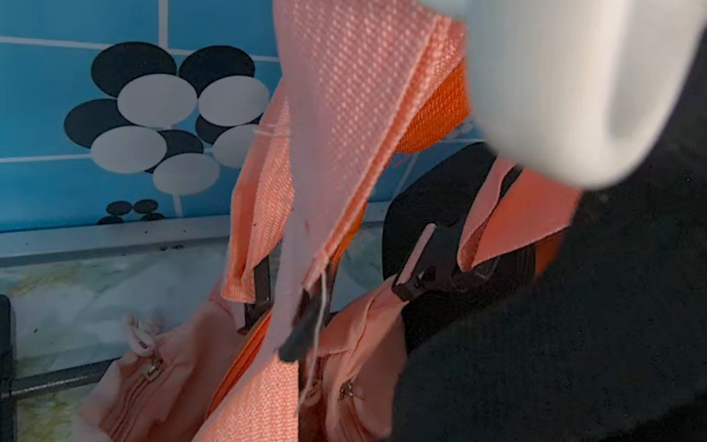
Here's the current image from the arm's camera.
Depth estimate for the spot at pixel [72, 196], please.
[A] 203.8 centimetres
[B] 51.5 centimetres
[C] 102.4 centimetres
[B]
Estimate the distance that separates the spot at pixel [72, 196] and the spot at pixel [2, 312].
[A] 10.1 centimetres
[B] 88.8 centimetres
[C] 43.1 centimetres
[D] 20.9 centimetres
[A]
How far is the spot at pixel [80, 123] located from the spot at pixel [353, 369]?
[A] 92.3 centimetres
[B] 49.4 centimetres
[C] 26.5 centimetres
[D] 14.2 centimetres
[C]
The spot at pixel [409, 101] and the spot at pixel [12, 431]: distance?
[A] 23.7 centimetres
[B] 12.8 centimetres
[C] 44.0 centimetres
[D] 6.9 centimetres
[C]
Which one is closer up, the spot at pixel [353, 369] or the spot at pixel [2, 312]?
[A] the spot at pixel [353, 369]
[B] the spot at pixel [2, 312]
[A]
